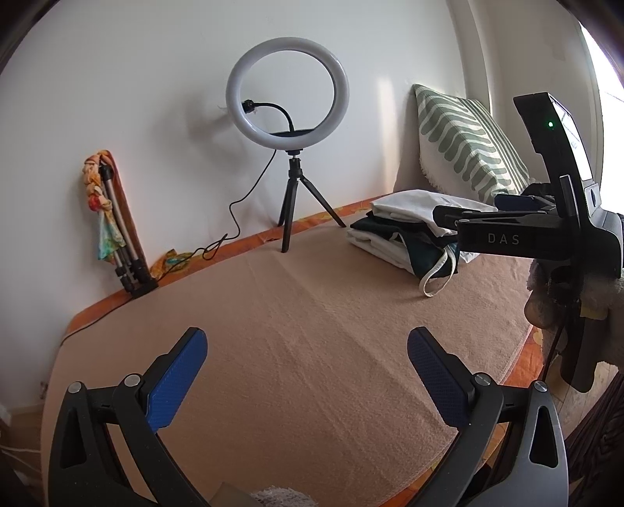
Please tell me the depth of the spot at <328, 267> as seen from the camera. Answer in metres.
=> 0.444 m
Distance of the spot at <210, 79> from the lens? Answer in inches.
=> 16.2 in
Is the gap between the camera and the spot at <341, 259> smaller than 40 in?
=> Yes
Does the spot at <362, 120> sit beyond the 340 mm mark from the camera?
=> Yes
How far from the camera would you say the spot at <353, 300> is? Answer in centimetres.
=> 35.9 cm
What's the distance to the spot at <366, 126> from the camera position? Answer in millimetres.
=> 663 mm
